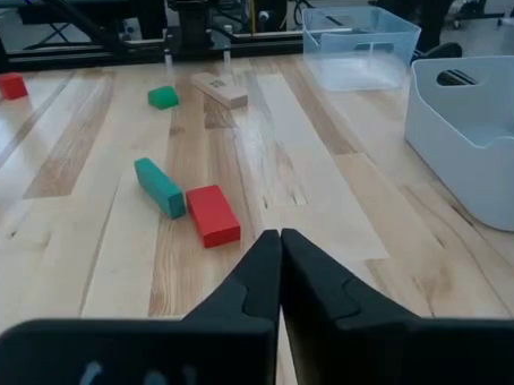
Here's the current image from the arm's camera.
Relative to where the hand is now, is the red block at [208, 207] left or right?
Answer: left
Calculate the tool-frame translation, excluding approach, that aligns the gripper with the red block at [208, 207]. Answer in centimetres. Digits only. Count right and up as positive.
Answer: -4.0, -7.1
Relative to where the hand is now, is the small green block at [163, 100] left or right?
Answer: left
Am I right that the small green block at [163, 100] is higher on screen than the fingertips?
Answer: yes
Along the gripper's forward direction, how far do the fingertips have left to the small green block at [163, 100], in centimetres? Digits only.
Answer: 41.9
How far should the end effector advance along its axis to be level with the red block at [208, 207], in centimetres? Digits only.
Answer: 18.2
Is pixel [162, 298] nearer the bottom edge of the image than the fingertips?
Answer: yes
